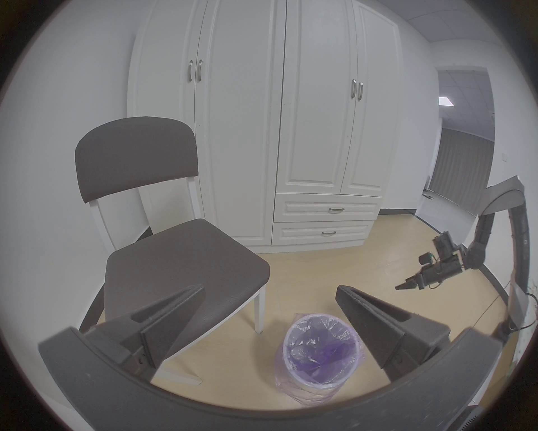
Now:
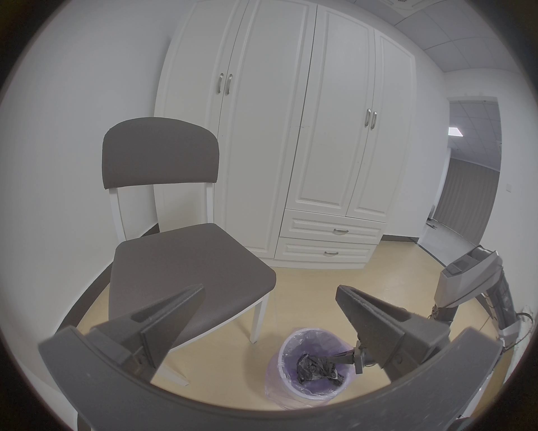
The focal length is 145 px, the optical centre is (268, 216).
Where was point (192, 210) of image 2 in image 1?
[181, 207]
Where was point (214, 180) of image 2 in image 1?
[196, 174]
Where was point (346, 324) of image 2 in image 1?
hidden
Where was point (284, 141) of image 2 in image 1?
[266, 121]
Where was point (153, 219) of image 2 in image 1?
[144, 221]
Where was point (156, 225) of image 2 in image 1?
[148, 228]
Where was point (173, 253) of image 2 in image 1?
[162, 257]
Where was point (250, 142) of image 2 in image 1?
[230, 128]
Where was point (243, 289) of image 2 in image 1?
[234, 287]
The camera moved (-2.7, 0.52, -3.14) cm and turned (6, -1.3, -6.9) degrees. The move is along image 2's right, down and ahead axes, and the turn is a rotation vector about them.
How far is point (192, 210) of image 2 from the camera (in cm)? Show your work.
Same point in image 1: (181, 207)
Lens distortion: too large to triangulate
Estimated depth ~ 79.4 cm
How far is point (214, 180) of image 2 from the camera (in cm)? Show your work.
Same point in image 1: (196, 174)
Lens distortion: too large to triangulate
Estimated depth ~ 52.0 cm
